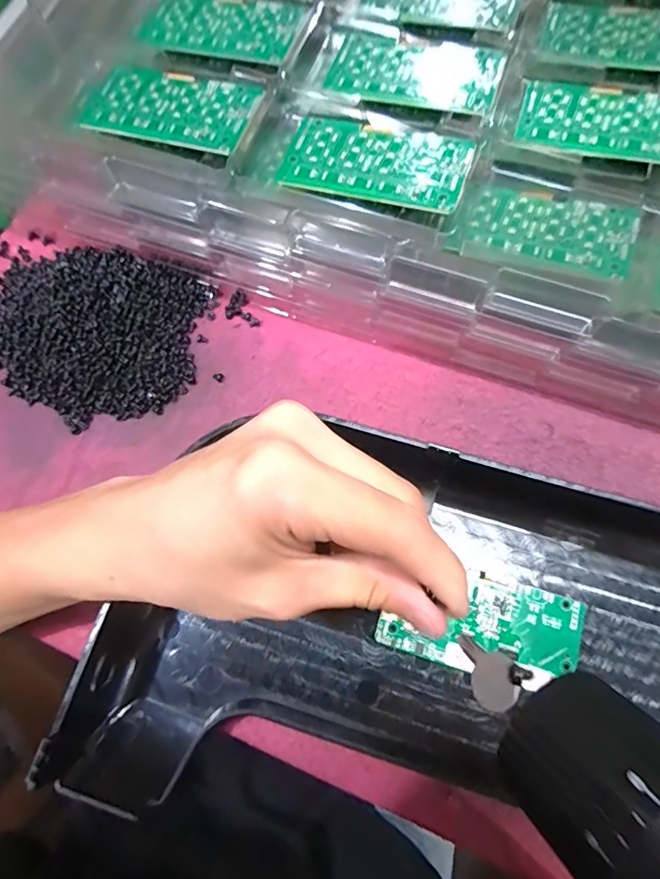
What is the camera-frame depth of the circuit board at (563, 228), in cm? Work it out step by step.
Opposite edges: (472, 213), (634, 246)
Real span across the line of sight ≈ 8.7 cm
Span in the image = √((634 − 472)² + (246 − 213)²) = 165 px
Focal length ≈ 490 px
Depth = focal length × real span ÷ span in the image = 490 × 8.7 ÷ 165 = 25.8 cm
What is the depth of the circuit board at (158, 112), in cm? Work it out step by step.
Opposite edges: (87, 93), (247, 123)
Real span across the line of sight ≈ 9.0 cm
Span in the image = √((247 − 87)² + (123 − 93)²) = 163 px
Depth = focal length × real span ÷ span in the image = 490 × 9.0 ÷ 163 = 27.1 cm
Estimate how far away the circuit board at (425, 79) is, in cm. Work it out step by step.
Opposite edges: (331, 61), (500, 83)
Real span across the line of sight ≈ 9.6 cm
Span in the image = √((500 − 331)² + (83 − 61)²) = 170 px
Depth = focal length × real span ÷ span in the image = 490 × 9.6 ÷ 170 = 27.7 cm
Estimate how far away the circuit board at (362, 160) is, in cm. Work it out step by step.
Opposite edges: (286, 149), (466, 180)
Real span across the line of sight ≈ 9.5 cm
Span in the image = √((466 − 286)² + (180 − 149)²) = 183 px
Depth = focal length × real span ÷ span in the image = 490 × 9.5 ÷ 183 = 25.4 cm
